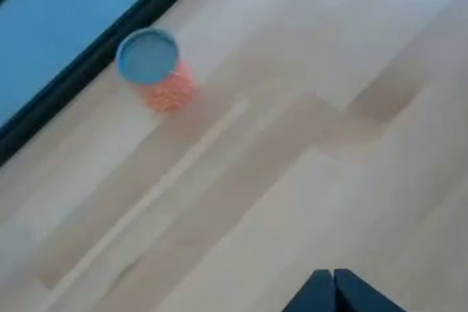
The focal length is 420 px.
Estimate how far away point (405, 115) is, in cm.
44.7
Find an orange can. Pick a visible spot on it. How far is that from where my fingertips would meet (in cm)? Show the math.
Where the fingertips would meet: pixel (328, 289), depth ≈ 11.0 cm
Orange can: pixel (152, 68), depth ≈ 41.8 cm
Forward = object depth − fingertip depth = 41.8 − 11.0 = 30.8 cm
Right of the fingertips ≈ -14.6 cm
Down from the fingertips ≈ -16.5 cm
Total distance = √(forward² + right² + down²) = √(30.8² + (-14.6)² + (-16.5)²) = 37.9 cm
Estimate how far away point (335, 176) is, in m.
0.436
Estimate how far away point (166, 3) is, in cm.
49.0
